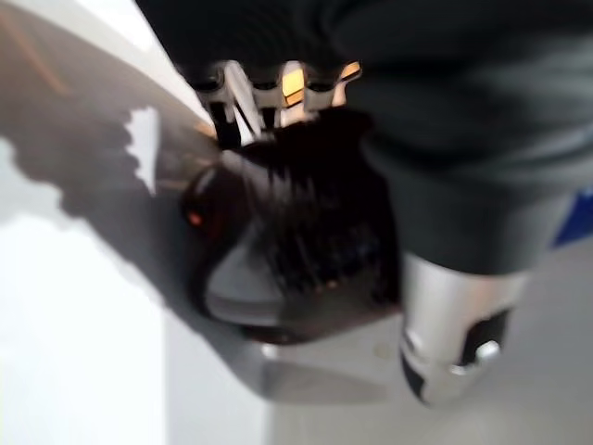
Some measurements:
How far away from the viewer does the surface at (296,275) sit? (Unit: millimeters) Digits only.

100

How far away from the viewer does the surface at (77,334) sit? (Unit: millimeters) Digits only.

74

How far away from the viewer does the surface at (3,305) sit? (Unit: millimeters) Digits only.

61

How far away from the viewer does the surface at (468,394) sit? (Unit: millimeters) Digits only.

118

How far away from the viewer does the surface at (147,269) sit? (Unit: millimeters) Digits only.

104

